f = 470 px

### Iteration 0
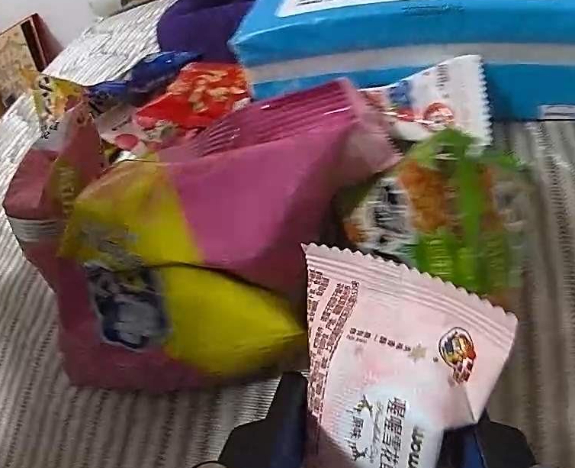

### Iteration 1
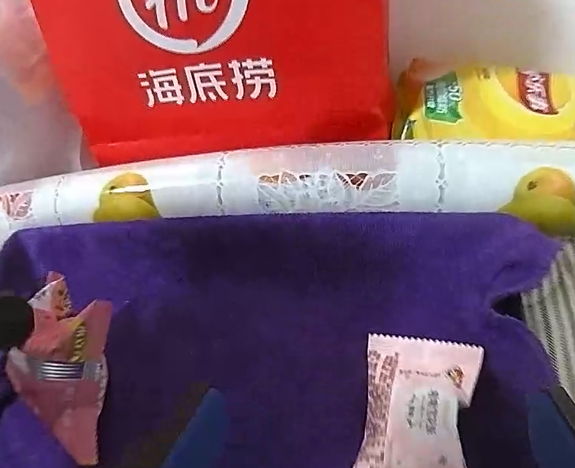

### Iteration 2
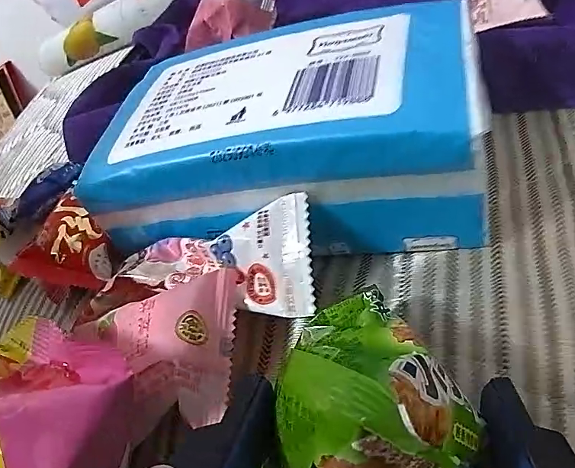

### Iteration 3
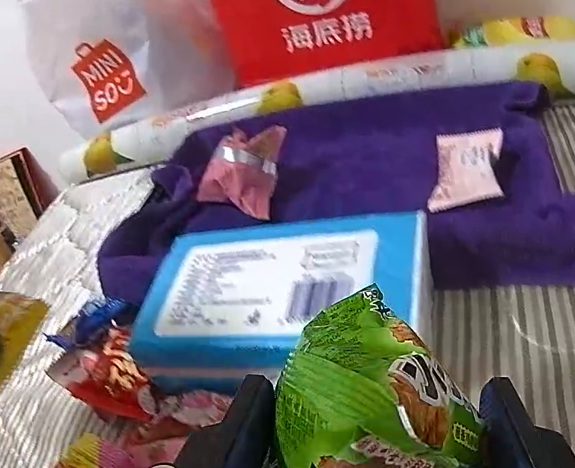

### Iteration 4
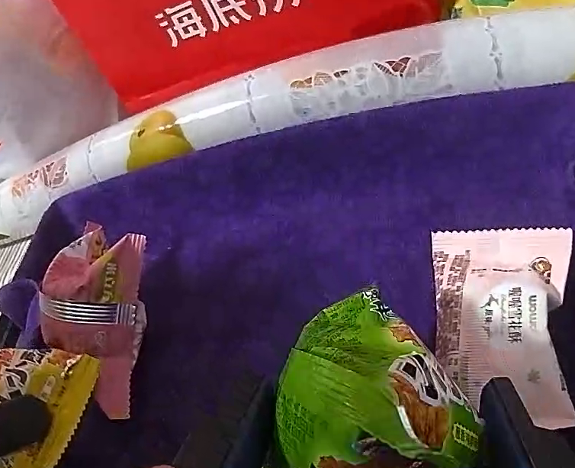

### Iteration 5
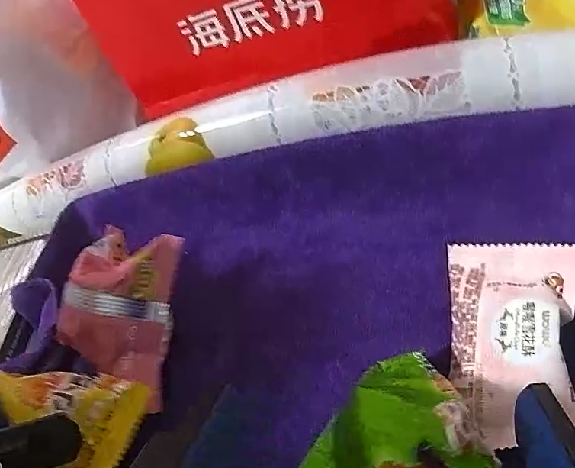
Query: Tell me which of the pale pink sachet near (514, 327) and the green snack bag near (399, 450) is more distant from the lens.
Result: the pale pink sachet
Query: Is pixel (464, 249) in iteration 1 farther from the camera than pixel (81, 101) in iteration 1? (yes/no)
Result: no
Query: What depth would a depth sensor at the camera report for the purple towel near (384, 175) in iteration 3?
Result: about 37.7 cm
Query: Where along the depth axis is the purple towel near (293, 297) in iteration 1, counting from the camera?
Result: about 25.9 cm
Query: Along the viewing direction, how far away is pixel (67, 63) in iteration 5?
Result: about 32.3 cm
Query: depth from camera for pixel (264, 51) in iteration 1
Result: about 26.1 cm
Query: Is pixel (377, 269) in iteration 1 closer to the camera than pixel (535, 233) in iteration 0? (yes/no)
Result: no
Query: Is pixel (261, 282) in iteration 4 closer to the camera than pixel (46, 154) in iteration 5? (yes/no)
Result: yes
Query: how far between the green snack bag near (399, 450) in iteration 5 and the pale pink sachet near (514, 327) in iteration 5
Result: about 6.7 cm
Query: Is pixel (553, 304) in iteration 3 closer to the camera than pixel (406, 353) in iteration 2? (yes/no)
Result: no
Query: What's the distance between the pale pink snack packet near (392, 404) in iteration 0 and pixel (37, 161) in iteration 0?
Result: about 16.2 cm
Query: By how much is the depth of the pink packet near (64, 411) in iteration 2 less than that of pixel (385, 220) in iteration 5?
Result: 10.8 cm
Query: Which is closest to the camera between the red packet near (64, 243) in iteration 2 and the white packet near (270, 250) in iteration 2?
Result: the white packet
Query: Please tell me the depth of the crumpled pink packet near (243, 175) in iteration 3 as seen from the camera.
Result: about 37.0 cm
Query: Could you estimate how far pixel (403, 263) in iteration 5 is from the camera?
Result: about 20.3 cm
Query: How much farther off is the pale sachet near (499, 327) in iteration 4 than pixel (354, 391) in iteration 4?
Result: about 4.6 cm
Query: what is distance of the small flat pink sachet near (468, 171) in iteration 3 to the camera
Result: about 31.5 cm
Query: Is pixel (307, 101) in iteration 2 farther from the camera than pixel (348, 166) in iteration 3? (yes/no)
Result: no
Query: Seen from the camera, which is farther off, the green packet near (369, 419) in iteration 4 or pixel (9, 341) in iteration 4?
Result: pixel (9, 341) in iteration 4
